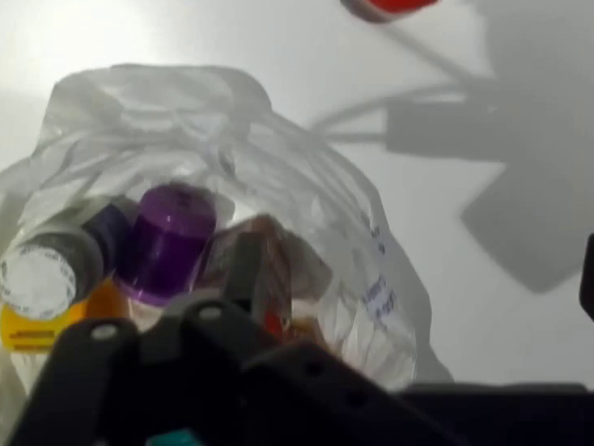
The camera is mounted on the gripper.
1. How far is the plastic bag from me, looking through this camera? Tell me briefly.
Roughly 30.7 centimetres from the viewpoint.
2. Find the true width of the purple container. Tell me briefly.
Probably around 4.1 centimetres.
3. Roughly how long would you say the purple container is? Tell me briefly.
Best guess, 7.3 centimetres.
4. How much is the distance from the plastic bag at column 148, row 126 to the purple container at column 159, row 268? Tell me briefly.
Somewhere around 8.5 centimetres.
